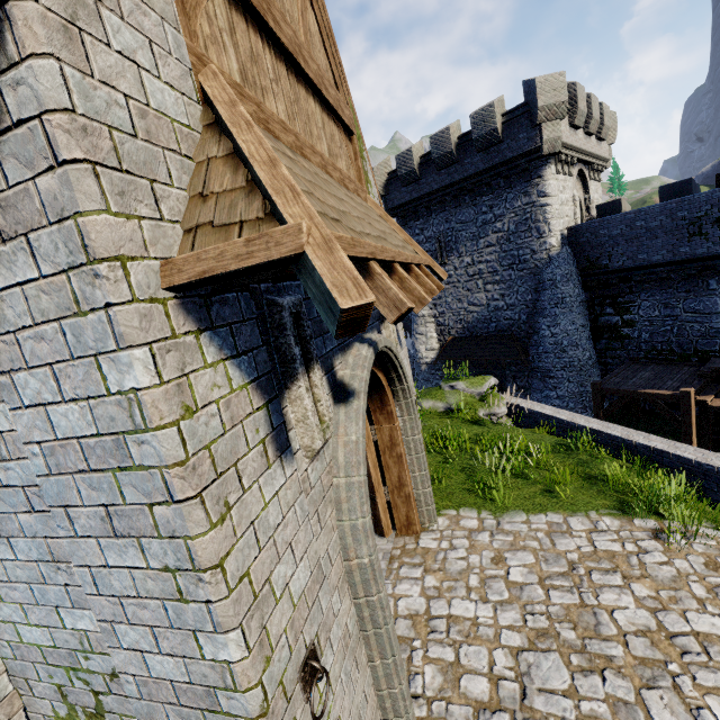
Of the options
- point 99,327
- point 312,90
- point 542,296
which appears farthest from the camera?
point 542,296

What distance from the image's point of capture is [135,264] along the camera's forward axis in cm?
157

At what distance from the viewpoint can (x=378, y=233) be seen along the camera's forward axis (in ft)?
12.8

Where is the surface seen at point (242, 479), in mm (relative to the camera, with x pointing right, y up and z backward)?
(-663, -676, -2031)

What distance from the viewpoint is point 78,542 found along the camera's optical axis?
1.95m

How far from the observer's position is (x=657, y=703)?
3605 millimetres

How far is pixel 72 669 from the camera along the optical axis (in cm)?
268

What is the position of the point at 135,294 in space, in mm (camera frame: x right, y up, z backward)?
(-965, 283, -1548)

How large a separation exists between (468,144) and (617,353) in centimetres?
1375

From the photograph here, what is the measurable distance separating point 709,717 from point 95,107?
656 centimetres

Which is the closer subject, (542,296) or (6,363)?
(6,363)

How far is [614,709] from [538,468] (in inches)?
187

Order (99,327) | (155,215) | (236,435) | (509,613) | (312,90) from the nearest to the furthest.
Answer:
(99,327), (155,215), (236,435), (312,90), (509,613)

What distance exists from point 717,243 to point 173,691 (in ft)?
69.4

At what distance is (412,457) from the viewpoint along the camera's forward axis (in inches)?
257

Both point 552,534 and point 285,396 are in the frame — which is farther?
point 552,534

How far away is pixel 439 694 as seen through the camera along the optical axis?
407 centimetres

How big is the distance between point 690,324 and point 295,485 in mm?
21001

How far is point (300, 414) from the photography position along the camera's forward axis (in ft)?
9.06

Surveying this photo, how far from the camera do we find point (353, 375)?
149 inches

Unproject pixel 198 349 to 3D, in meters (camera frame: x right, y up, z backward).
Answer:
(-0.83, 0.06, -1.86)

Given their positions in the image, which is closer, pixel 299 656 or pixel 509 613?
pixel 299 656

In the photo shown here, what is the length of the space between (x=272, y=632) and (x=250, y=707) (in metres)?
0.32
